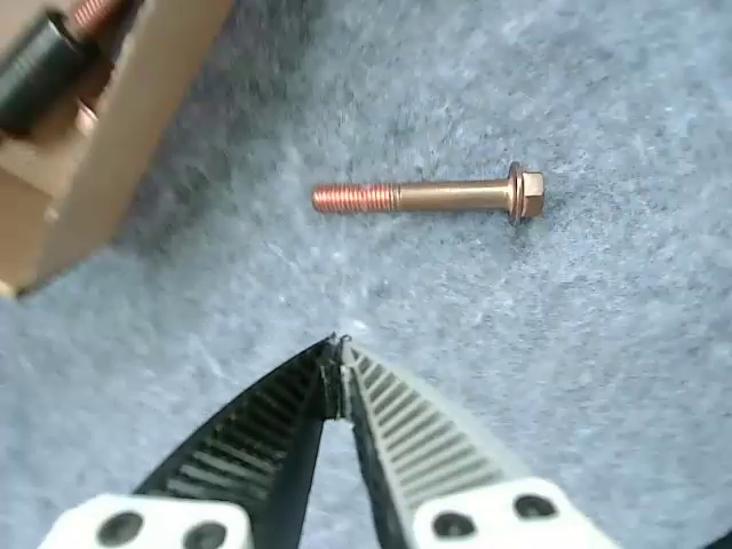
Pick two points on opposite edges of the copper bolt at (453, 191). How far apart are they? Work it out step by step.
Real size ≈ 7.5 cm
Edge pixels: (312, 191), (543, 191)
Apparent size = 543 - 312 = 231 px
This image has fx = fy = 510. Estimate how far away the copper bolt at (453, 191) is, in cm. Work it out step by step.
Distance from the camera = focal length × real size / apparent size = 510 × 7.5 / 231 = 16.6 cm
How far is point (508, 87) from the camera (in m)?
0.162
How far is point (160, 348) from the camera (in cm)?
20.7
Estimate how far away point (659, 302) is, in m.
0.188
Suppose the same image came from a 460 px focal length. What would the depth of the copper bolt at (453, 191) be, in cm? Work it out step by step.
Distance from the camera = focal length × real size / apparent size = 460 × 7.5 / 231 = 14.9 cm
